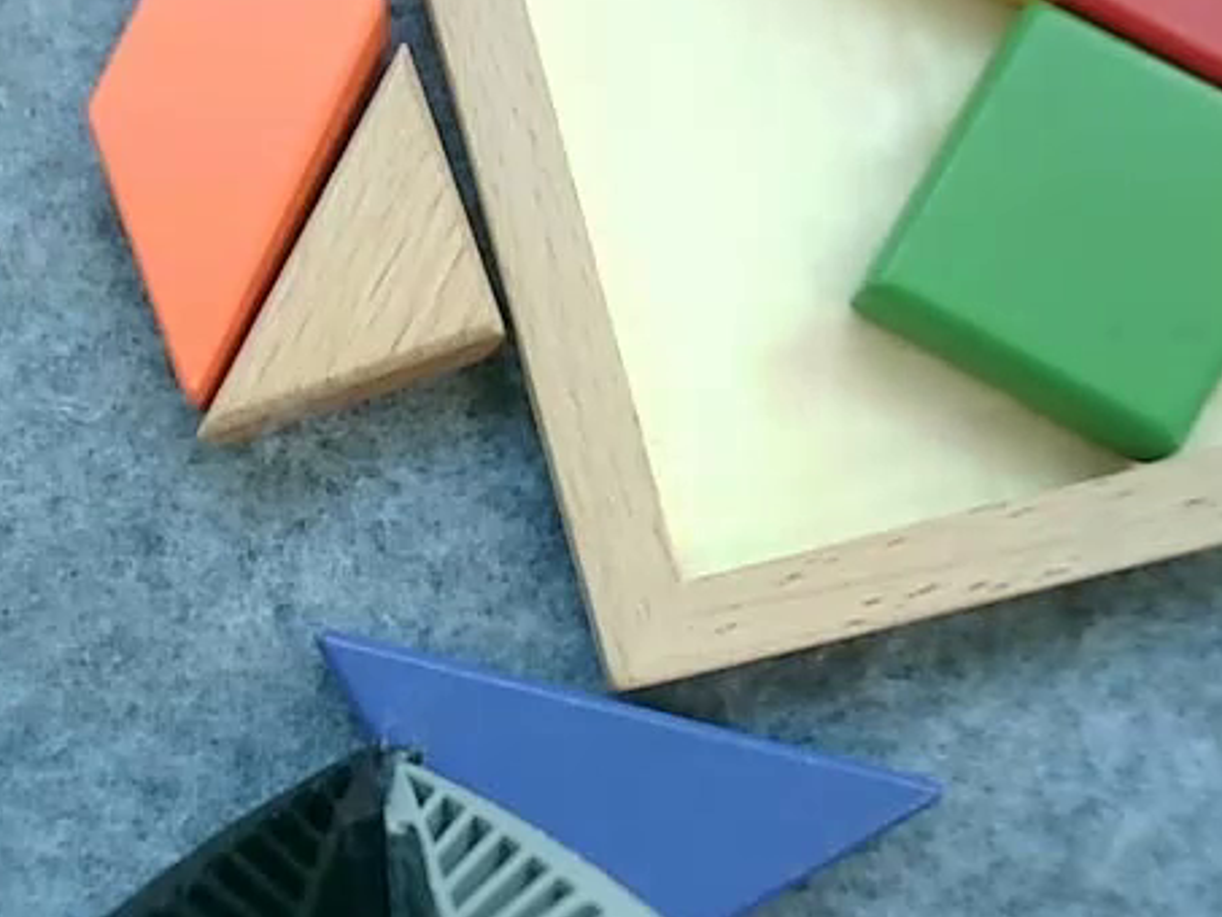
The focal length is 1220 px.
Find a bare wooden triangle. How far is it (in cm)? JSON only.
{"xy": [384, 300], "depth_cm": 12.7}
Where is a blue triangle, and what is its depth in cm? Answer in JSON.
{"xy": [708, 818], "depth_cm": 12.0}
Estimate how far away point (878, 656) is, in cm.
13.0
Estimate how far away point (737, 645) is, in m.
0.12
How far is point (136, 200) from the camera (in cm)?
12.9
